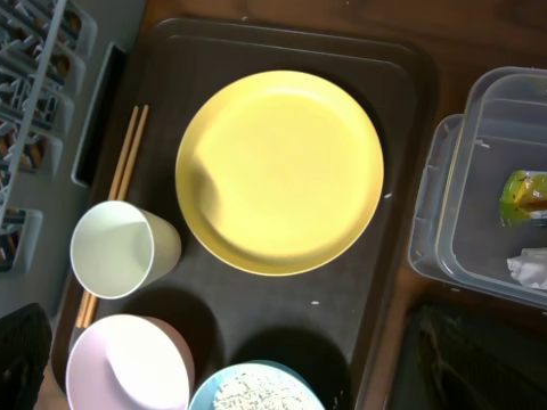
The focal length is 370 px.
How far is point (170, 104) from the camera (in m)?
0.38
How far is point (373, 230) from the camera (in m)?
0.32
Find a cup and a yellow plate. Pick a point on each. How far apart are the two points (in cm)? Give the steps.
Cup: at (124, 240), depth: about 34.8 cm
Yellow plate: at (279, 158), depth: about 34.7 cm
Gap across the image: about 16.5 cm
Depth gap = 34.8 - 34.7 = 0.1 cm
Distance = sqrt(gap across the image^2 + depth gap^2) = sqrt(16.5^2 + 0.1^2) = 16.5 cm
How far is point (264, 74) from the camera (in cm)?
34.1
